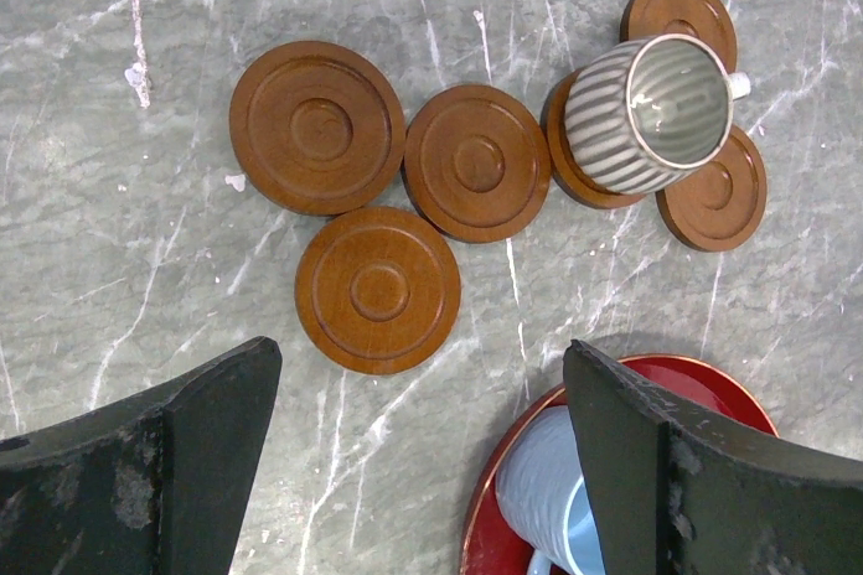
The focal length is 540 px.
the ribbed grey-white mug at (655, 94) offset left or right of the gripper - Right: 6.1 in.
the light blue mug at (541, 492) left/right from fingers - Right: 2.7 in.
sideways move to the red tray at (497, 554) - Right: 1.8 in.
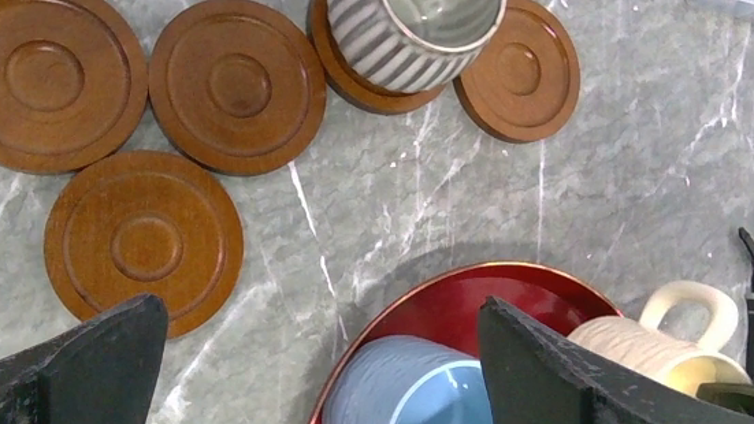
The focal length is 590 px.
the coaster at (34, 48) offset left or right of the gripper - Left: 6.5 in.
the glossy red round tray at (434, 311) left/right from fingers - Right: 2.7 in.
